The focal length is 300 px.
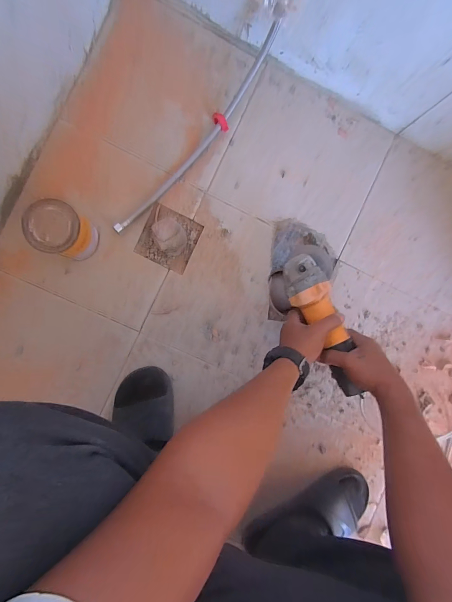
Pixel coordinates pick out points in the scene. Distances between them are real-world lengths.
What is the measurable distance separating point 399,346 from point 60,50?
0.82m

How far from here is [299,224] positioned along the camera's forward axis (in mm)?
605

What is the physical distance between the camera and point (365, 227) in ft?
2.02

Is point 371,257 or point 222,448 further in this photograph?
point 371,257

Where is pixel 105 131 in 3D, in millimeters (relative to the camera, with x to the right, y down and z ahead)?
(-223, -315, 553)

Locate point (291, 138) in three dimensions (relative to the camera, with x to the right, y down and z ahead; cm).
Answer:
(13.1, -32.6, 59.8)

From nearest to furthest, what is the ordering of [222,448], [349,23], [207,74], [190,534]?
[190,534]
[222,448]
[349,23]
[207,74]

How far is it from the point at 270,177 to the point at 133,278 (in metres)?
0.34

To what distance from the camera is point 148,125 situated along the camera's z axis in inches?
22.21

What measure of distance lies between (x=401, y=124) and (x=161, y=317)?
61.4cm

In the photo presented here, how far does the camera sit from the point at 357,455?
622 mm

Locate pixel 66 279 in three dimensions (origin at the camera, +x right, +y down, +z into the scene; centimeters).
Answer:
(-29.6, -3.9, 55.2)

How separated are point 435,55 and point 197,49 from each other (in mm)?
411

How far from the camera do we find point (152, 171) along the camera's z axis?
0.56m

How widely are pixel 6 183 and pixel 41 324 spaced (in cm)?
24.5

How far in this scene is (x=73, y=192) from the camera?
54.4 cm

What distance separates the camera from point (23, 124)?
0.48 meters

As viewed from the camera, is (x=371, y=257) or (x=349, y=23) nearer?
(x=349, y=23)

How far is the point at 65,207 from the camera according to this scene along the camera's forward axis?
0.46 metres

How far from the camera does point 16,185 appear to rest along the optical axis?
52.0 cm

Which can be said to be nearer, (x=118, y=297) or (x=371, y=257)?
(x=118, y=297)

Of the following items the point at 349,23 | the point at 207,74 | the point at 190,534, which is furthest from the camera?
the point at 207,74

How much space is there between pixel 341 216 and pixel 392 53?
0.26 m
